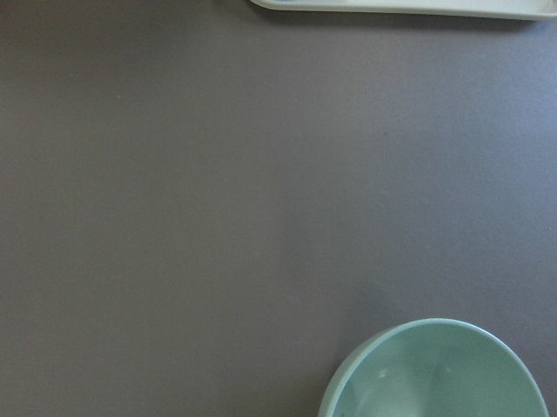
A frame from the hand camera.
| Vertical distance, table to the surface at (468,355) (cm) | 3.1 |
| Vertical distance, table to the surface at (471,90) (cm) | 0.0 |
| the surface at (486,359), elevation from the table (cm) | 3.7 |
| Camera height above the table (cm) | 26.0 |
